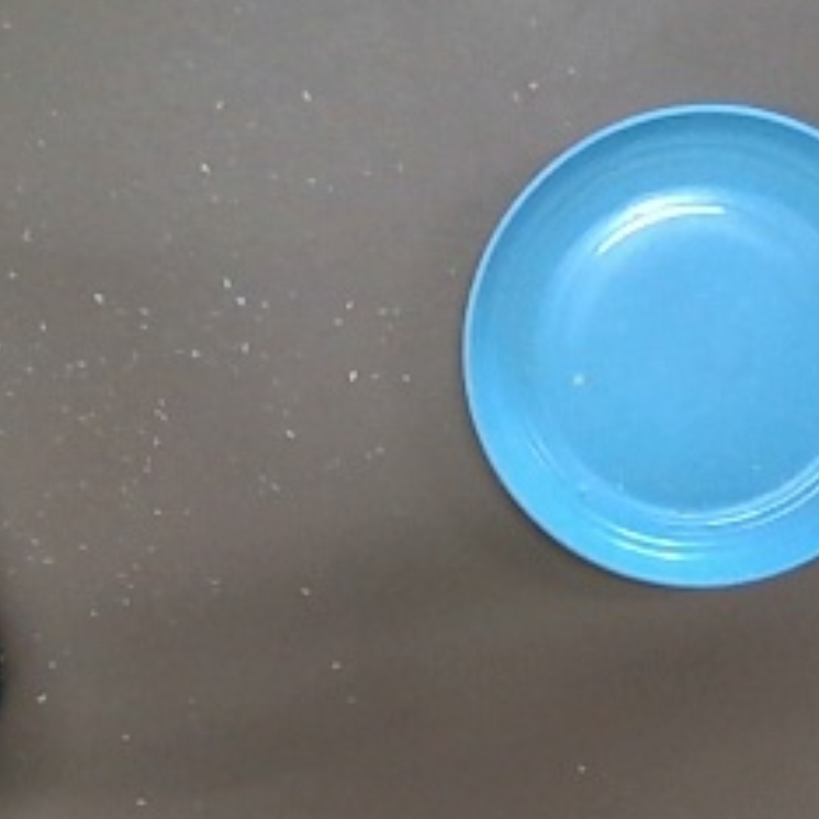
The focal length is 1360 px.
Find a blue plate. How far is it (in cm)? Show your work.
Location: (701, 313)
Edge pixels: (705, 106), (705, 586)
Size in the image = 586 - 106 = 480 px
True size ≈ 19.7 cm
Depth = focal length × true size / size in the image = 1360 × 19.7 / 480 = 55.8 cm
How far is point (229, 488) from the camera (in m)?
0.58
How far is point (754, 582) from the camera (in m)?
0.60
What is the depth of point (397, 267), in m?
0.57
